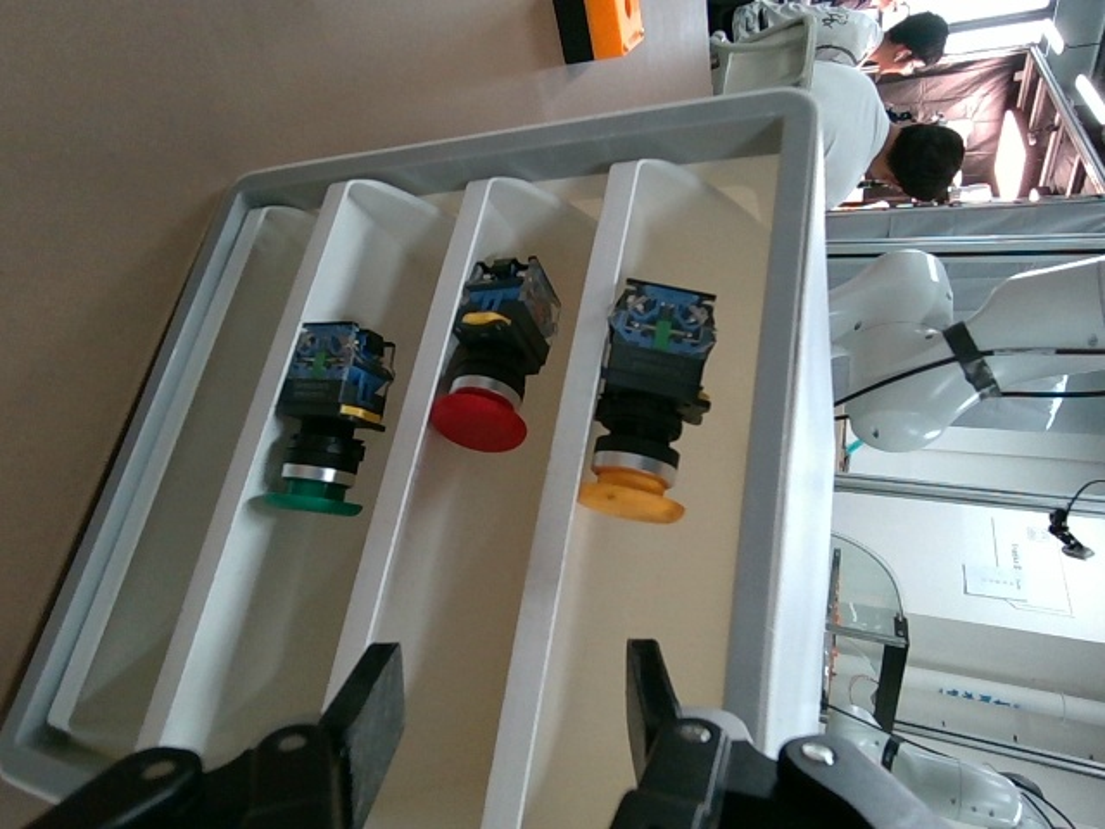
### Give me the range from the camera to the button.
218 mm

### Give me the width of the button, please.
15 mm

### Give an estimate of the overall length of the button.
33 mm

### If you measured straight from the white drawer lip seen at (x=796, y=346) to the button seen at (x=634, y=493) with a ruler, what would you get?
68 mm

### So how far away from us is the white drawer lip in this picture?
196 mm

